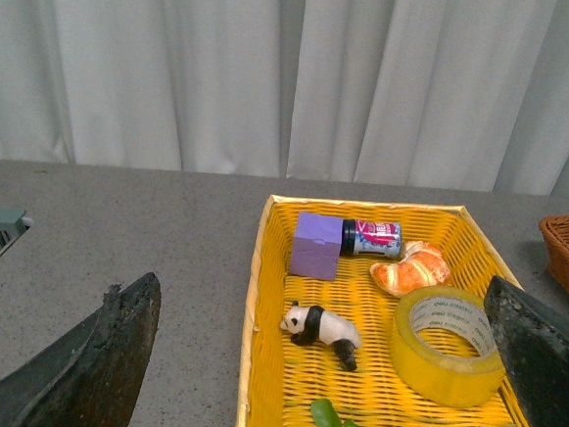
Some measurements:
Which is the more distant of pixel (284, 395) and pixel (238, 104)?
A: pixel (238, 104) B: pixel (284, 395)
=> A
Estimate the distance between the camera and pixel (324, 406).
A: 143 mm B: 219 mm C: 335 mm
=> C
Measure how much further back pixel (54, 49) is relative to pixel (358, 392).
A: 266 mm B: 413 mm C: 171 mm
=> A
Range to pixel (165, 42)?
A: 344 mm B: 107 mm C: 618 mm D: 192 mm
=> C
From the camera's point of view, is pixel (567, 195) more than 1000 mm away?
A: No B: Yes
=> A
Using depth, how far is pixel (324, 406) from pixel (238, 104)?
A: 1038 mm B: 490 mm C: 231 mm D: 2203 mm
=> B
